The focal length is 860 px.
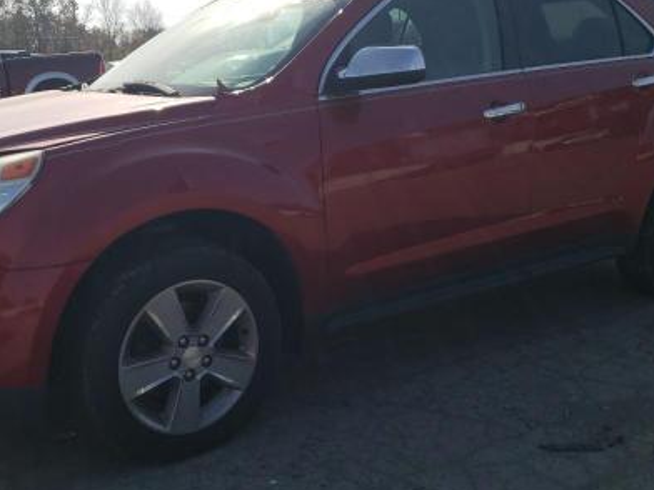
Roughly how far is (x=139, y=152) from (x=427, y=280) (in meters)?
1.50

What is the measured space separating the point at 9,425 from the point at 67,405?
222 millimetres

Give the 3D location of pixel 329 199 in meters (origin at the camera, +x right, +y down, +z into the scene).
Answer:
(0.01, -0.18, 3.41)

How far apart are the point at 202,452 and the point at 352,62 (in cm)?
161

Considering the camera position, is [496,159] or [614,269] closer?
[496,159]

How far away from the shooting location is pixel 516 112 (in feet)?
13.1

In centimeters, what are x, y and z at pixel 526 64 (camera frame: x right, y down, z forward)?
(94, -86, 411)

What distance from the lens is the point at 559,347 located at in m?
4.30

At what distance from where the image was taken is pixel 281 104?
10.9 feet

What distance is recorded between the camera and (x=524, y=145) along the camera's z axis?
4.05 meters

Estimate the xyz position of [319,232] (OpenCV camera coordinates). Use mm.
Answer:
(-30, -50, 3398)

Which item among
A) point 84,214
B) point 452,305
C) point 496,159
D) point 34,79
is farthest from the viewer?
point 34,79

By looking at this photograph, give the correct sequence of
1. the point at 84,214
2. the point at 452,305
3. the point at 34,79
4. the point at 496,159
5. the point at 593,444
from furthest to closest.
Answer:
the point at 34,79 → the point at 452,305 → the point at 496,159 → the point at 593,444 → the point at 84,214

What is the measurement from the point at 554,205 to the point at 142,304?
2.23 m

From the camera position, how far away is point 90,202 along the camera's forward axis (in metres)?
2.81

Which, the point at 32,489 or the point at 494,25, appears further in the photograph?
the point at 494,25

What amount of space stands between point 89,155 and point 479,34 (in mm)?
2026

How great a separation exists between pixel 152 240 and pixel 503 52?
6.50 ft

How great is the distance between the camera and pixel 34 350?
9.14 ft

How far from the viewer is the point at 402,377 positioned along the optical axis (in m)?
3.97

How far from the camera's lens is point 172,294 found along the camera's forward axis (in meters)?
3.01

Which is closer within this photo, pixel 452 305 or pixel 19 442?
pixel 19 442

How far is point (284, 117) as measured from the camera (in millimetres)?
3314
